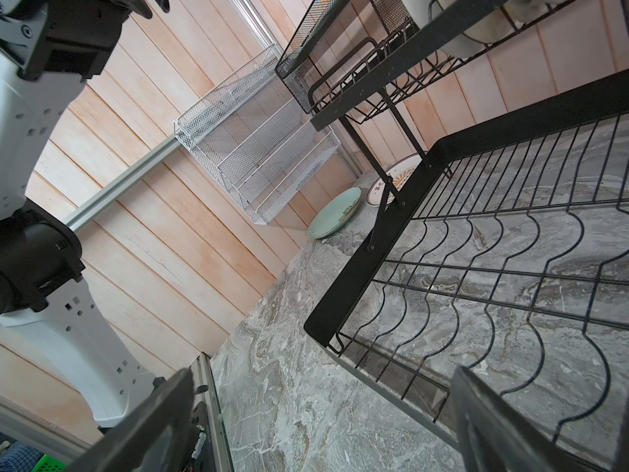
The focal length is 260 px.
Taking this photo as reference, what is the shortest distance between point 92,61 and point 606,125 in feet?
1.880

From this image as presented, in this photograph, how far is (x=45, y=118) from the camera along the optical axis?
0.753ft

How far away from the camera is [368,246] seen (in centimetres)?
41.9

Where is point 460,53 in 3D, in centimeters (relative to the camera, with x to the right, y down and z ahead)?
(12.5, -14.7, 22.1)

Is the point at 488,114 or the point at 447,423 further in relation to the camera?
the point at 488,114

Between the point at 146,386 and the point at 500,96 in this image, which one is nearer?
the point at 146,386

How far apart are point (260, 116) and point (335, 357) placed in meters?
0.603

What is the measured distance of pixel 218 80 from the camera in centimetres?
74.9

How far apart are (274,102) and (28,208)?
563 mm

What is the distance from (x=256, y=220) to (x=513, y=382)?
2.086 feet

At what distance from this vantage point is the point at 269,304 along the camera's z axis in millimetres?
662

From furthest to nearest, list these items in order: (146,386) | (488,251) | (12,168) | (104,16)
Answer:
(146,386) → (488,251) → (12,168) → (104,16)

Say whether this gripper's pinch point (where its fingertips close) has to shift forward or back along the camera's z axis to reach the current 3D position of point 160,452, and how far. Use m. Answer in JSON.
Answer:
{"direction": "back", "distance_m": 0.029}

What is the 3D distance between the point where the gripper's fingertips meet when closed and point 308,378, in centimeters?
33.2

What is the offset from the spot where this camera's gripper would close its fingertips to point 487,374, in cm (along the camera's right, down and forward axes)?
(15.5, 6.8, 14.1)

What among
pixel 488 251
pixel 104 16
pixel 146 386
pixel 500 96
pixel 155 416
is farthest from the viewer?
pixel 500 96

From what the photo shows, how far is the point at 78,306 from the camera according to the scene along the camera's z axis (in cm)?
31.4

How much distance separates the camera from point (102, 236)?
64.5 cm

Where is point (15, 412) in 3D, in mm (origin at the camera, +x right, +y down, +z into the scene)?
(-608, 336, 555)

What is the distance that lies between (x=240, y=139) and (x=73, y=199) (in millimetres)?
400

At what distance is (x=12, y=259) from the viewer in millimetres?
264

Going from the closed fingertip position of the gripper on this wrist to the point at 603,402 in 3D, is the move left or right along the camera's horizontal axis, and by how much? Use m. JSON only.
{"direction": "right", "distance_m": 0.198}

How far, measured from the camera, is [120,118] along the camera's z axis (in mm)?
653

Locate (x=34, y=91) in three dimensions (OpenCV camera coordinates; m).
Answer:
(-0.210, -0.103, 0.202)

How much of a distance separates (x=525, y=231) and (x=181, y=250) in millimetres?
735

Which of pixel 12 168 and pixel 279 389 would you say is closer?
pixel 12 168

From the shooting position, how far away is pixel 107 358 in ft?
1.092
